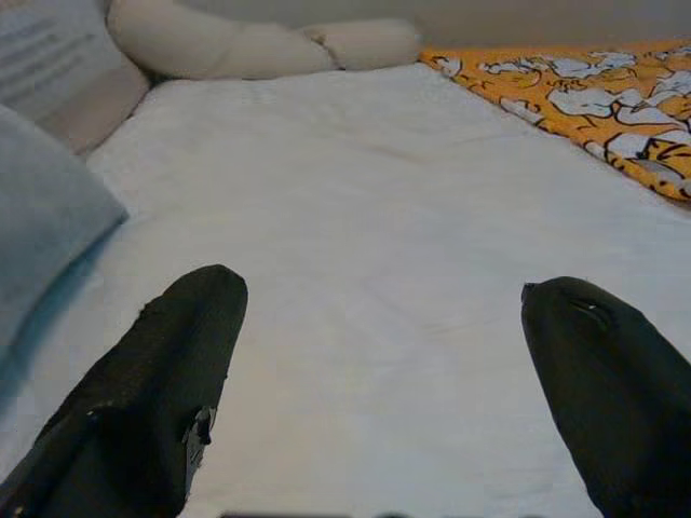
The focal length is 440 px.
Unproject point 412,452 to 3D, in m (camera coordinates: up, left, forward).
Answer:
(-0.117, -0.040, 0.269)

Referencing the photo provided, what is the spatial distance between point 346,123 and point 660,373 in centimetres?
74.6

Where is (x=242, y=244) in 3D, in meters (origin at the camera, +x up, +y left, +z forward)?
(0.017, 0.109, 0.460)

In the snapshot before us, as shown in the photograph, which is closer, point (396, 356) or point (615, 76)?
point (396, 356)

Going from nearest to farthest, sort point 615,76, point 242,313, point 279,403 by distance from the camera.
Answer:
1. point 242,313
2. point 279,403
3. point 615,76

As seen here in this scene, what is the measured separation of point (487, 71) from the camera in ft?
3.248

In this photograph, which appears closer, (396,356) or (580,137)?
(396,356)

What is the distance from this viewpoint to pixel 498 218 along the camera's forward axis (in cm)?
49.5

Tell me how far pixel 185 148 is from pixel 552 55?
0.956 metres

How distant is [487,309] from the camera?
0.372 meters

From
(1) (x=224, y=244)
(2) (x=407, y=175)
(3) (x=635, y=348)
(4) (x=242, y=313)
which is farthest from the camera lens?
(2) (x=407, y=175)

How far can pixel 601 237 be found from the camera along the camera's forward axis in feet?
1.497

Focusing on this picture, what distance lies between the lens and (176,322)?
2.86 inches

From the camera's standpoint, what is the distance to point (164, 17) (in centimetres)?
93.8

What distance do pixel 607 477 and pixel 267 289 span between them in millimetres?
345

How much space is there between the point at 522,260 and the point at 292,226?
0.792ft

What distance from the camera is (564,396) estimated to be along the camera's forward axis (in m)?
0.083

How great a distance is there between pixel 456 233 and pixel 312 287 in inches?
6.74

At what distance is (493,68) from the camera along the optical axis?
1016 mm

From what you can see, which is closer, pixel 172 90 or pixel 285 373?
pixel 285 373

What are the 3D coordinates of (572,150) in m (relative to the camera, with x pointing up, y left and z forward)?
(0.161, -0.327, 0.638)

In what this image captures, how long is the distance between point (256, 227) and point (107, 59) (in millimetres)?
579

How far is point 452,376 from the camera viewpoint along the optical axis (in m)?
0.316
